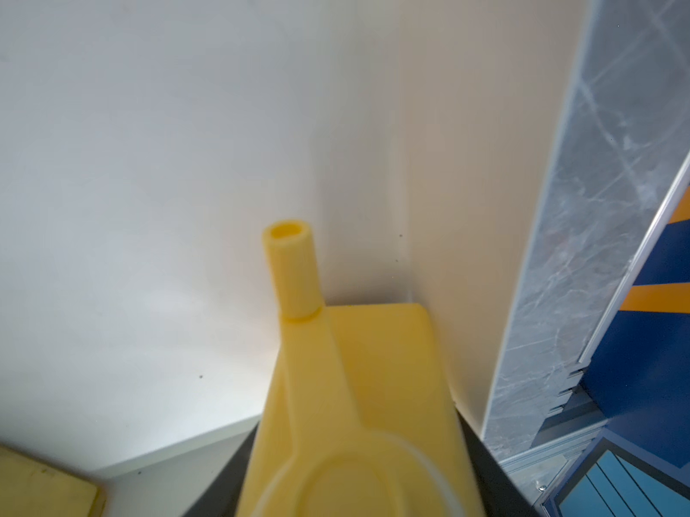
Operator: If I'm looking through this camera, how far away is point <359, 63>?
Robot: 6.3 cm
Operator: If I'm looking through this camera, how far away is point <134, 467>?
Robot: 13.4 cm
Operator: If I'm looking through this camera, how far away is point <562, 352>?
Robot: 16.9 cm
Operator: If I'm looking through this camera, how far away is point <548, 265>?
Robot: 12.0 cm
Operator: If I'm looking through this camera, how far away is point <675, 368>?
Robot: 20.2 cm
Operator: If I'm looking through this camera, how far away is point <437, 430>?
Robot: 6.3 cm
